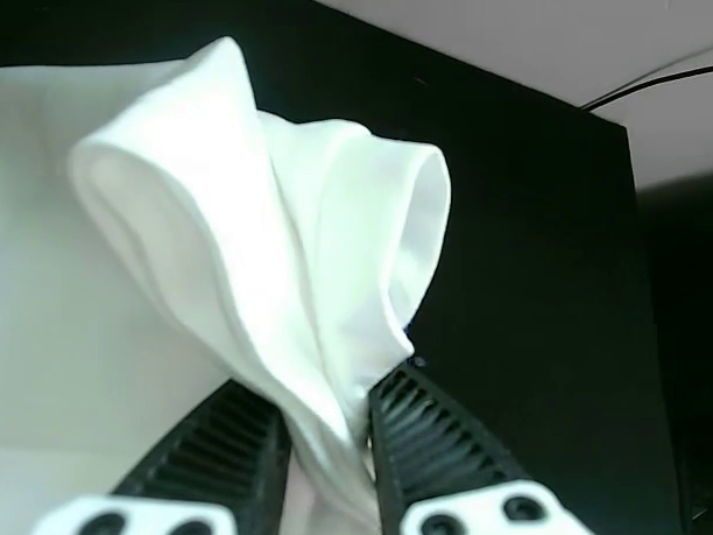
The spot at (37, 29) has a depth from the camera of 234 mm.
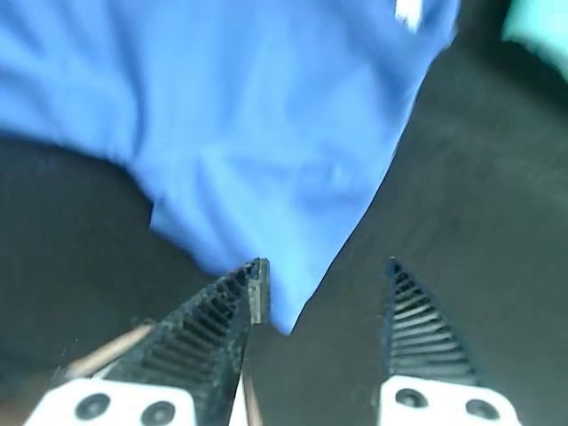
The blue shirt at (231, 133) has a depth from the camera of 229 mm.
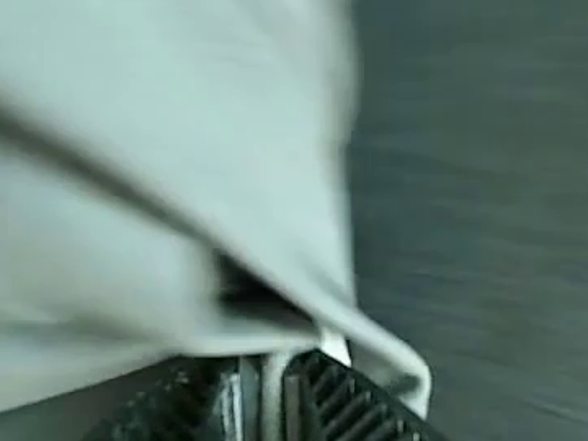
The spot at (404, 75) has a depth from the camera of 108 mm.
